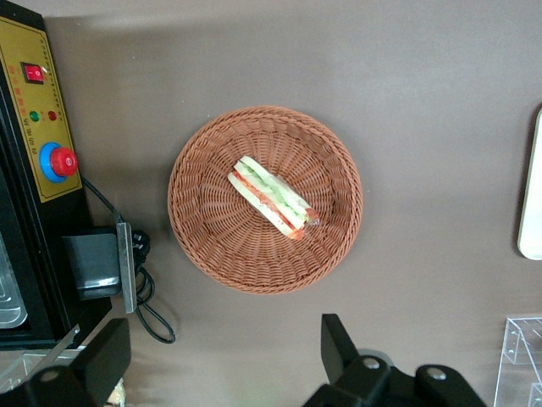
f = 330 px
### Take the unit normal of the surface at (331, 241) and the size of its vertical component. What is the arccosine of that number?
~61°.

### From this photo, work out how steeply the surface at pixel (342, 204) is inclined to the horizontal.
~62°.

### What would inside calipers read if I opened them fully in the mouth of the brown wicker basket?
~27.3 cm.

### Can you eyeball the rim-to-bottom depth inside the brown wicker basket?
~4.4 cm.

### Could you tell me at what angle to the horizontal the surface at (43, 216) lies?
~86°.

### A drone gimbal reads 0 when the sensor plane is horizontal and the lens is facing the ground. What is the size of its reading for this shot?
~16°.

